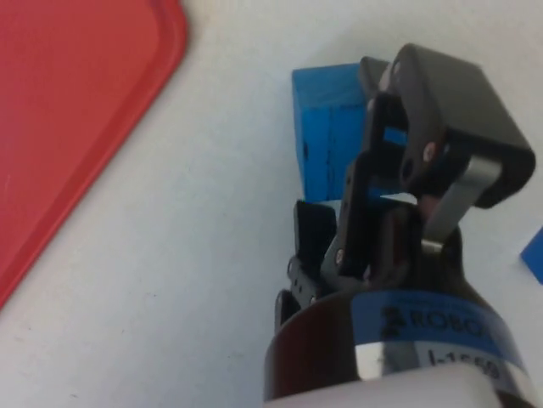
closer to viewer point [87, 243] vs point [249, 40]: point [249, 40]
camera-to-point [195, 252] distance: 32.6 centimetres
point [156, 185] z distance from camera: 29.7 centimetres
point [528, 169] distance from viewpoint: 13.6 centimetres
range point [249, 40] to point [87, 243]: 16.0 centimetres
foreground pick, point [49, 380] vs point [256, 88]: point [256, 88]
